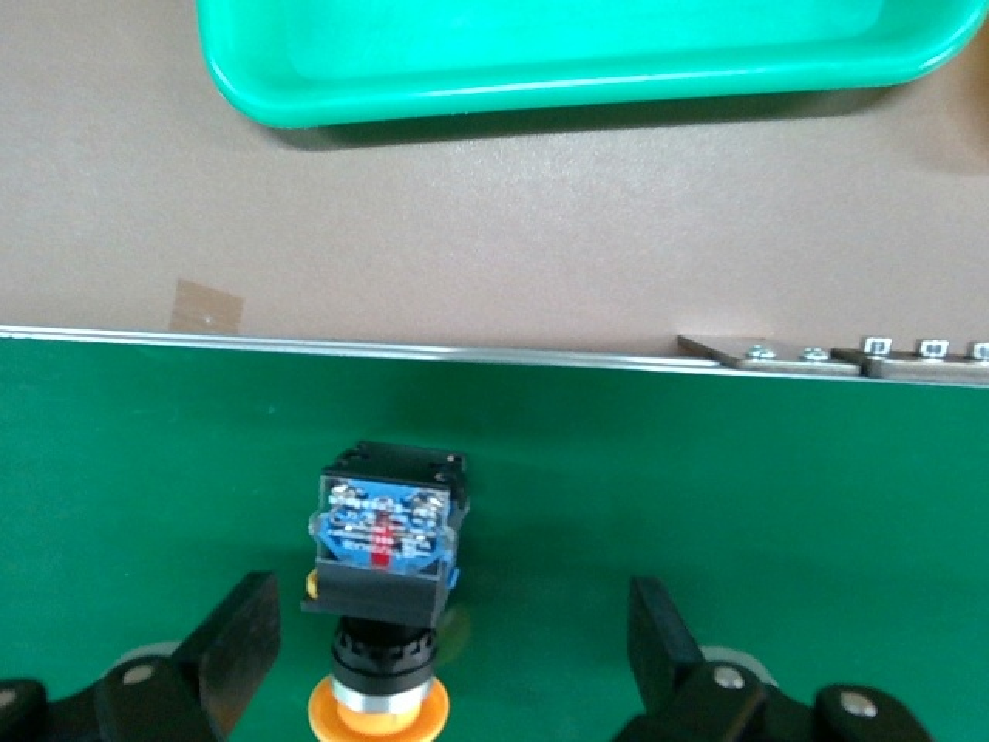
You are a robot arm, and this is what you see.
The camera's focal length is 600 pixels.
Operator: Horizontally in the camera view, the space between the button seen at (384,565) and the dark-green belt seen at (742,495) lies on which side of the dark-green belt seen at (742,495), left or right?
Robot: left
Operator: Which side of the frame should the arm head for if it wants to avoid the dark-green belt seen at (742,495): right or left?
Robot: left
